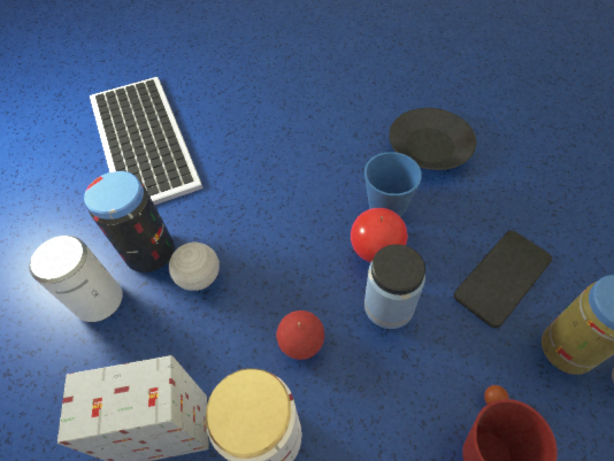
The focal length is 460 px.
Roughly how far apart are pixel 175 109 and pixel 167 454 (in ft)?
1.968

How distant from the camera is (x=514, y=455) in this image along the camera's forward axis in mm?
513

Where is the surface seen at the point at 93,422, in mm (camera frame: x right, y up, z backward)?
(-190, -172, -426)

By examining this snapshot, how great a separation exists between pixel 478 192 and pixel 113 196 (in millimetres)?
543

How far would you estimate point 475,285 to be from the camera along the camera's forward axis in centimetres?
64.0

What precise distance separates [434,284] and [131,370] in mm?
407

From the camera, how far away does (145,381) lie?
44.4 cm

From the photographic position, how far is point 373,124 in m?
0.838

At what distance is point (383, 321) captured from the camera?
0.598 m

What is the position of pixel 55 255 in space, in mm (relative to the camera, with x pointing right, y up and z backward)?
(-297, -30, -564)

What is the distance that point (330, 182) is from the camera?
76.7 centimetres

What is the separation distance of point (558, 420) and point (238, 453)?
386mm

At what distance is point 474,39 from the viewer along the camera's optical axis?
97.0cm

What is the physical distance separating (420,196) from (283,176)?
9.01 inches

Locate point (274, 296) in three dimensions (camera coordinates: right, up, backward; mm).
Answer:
(-45, -92, -655)

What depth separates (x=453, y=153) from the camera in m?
0.785

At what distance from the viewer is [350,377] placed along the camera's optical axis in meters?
0.586
